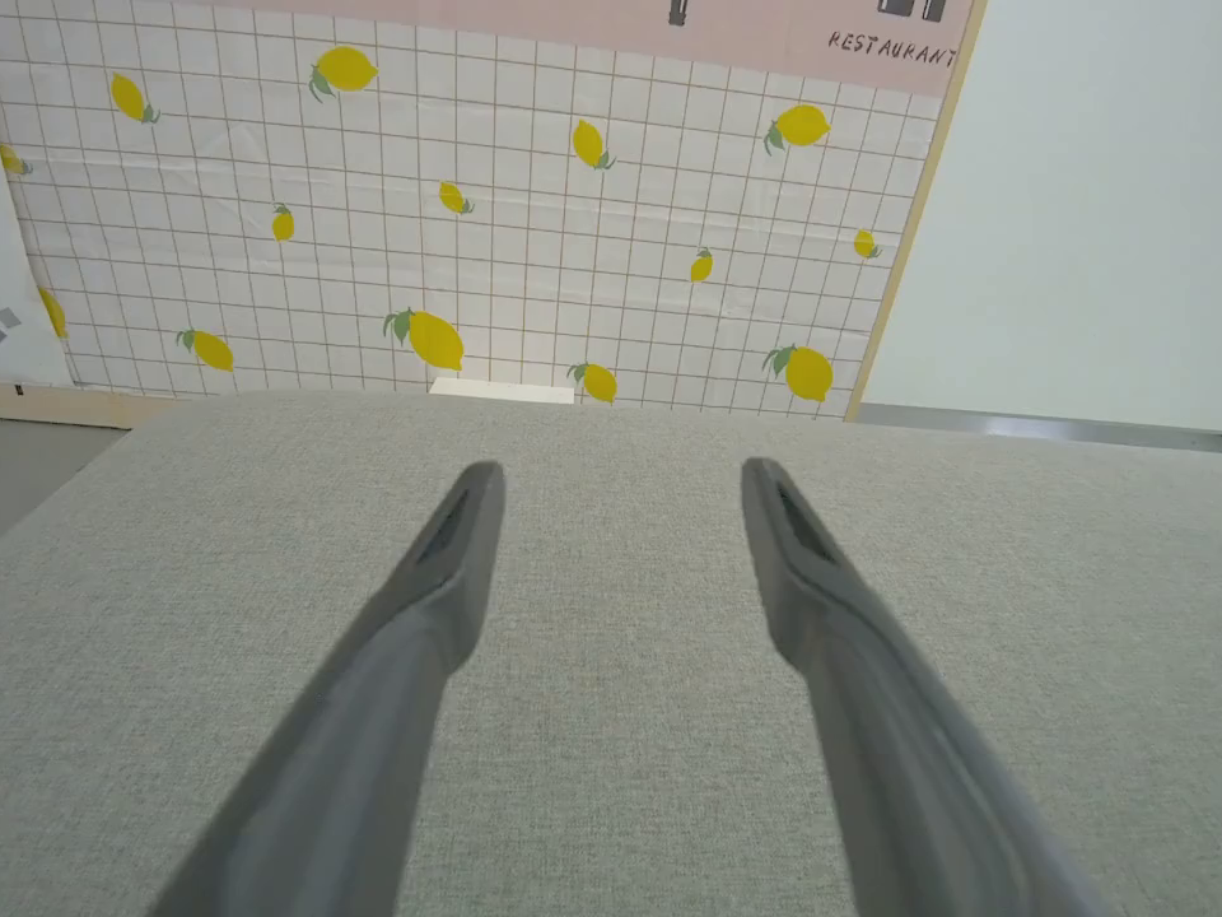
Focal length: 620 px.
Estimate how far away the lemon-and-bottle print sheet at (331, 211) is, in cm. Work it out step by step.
Physical size ≈ 124.2 cm
Edges: (11, 186), (892, 255)
Size in the image = sqrt((892 - 11)^2 + (255 - 186)^2) = 884 px
Distance = focal length * physical size / size in the image = 620 * 124.2 / 884 = 87.1 cm
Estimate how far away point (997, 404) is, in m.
1.23
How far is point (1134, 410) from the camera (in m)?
1.25
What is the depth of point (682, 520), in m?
0.34
